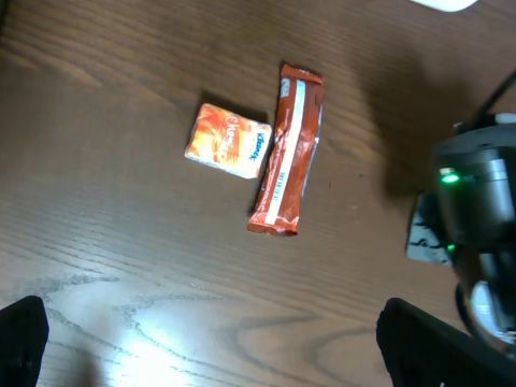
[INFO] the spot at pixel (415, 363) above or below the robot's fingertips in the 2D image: Below.
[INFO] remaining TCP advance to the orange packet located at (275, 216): 23.3 centimeters.
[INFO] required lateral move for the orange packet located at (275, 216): Right.
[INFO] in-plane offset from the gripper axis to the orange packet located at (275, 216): Right: 6.5 centimeters and down: 10.1 centimeters.
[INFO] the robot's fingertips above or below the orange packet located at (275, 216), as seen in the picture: Below.
